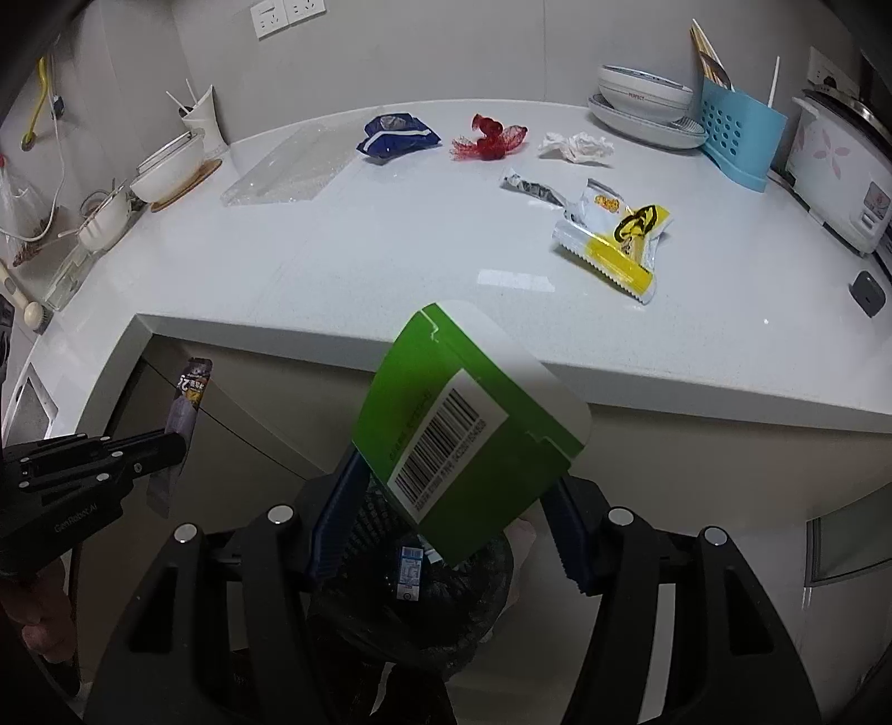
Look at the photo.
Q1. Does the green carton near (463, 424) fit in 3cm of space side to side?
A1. No

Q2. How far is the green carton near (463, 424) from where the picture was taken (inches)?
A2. Approx. 2.8in

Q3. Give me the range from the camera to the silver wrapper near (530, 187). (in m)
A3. Approx. 0.257m

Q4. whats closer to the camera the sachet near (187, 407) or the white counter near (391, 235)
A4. The sachet

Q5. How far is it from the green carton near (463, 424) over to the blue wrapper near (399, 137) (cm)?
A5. Approx. 37.1cm

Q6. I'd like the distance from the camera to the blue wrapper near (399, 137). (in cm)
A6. Approx. 32.2cm

